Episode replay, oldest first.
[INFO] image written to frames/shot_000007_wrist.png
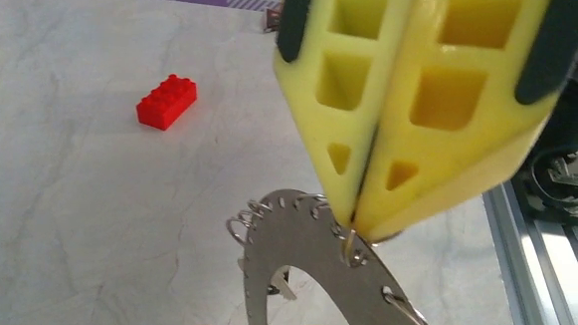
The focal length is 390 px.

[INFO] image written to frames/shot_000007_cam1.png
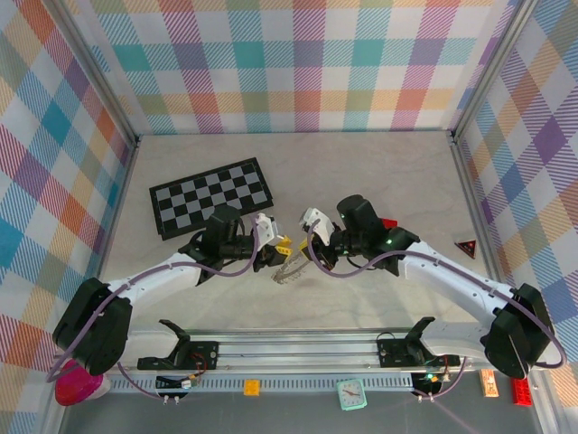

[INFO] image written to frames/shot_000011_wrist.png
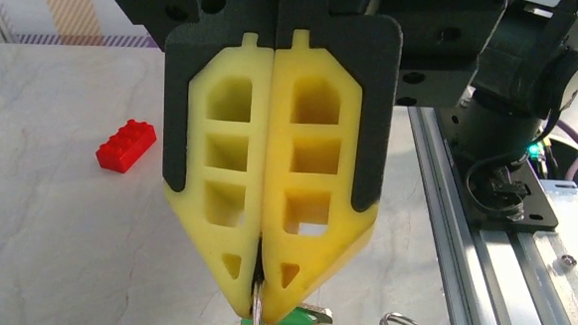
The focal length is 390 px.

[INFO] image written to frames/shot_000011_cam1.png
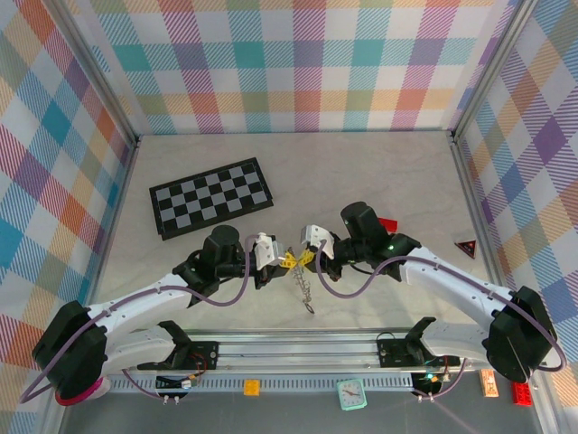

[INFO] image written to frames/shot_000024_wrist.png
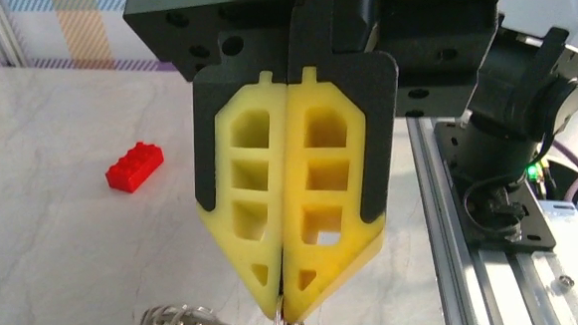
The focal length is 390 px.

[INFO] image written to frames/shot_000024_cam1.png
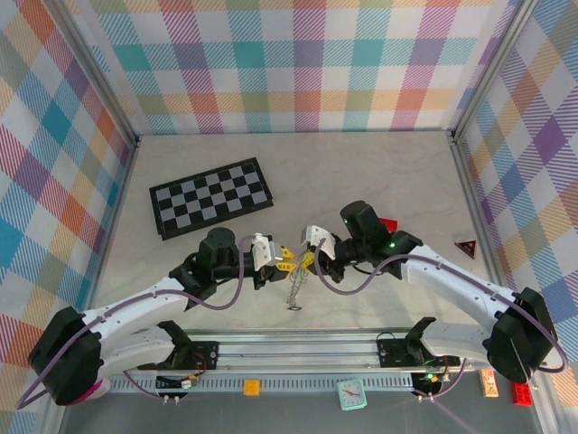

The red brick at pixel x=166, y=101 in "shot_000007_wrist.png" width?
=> approx. 3.8 cm
